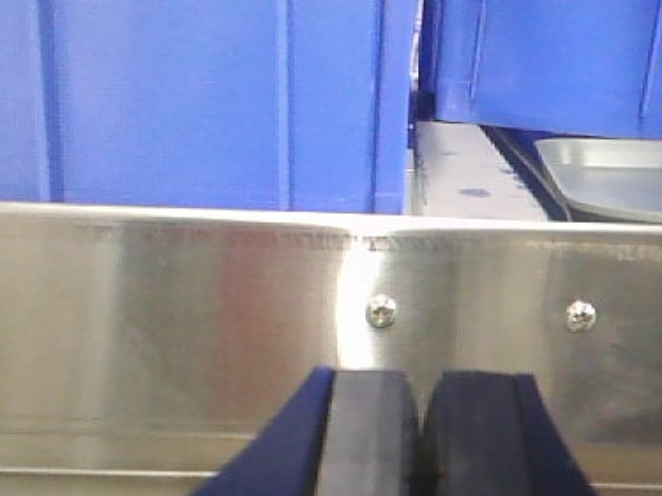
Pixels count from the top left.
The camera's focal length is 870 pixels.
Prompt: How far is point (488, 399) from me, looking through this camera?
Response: 0.106 m, roughly.

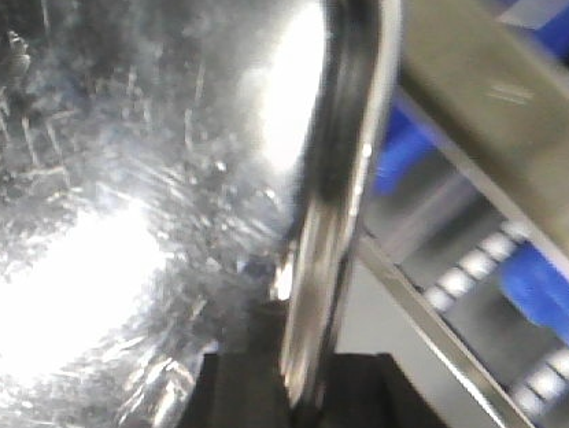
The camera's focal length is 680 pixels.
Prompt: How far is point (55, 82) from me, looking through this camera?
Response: 0.107 m, roughly.

